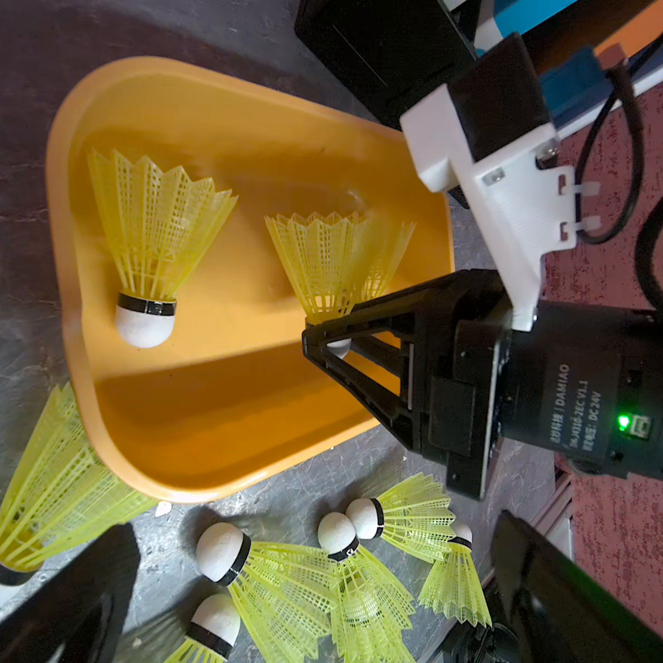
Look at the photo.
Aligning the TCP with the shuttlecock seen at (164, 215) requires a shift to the left.
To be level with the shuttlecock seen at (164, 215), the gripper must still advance 9.6 cm.
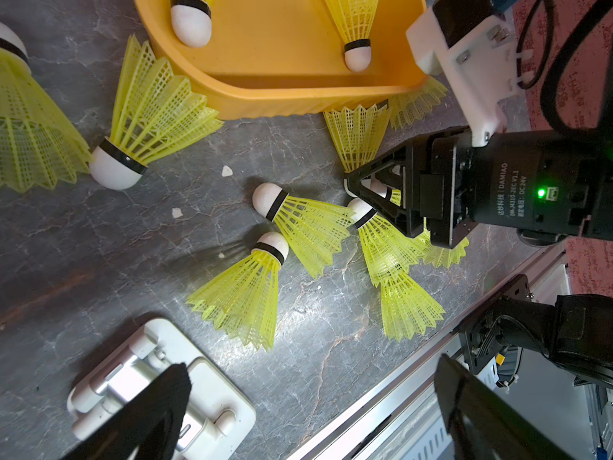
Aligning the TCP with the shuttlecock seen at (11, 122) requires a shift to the left.
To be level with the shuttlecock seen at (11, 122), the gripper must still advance 7.7 cm.
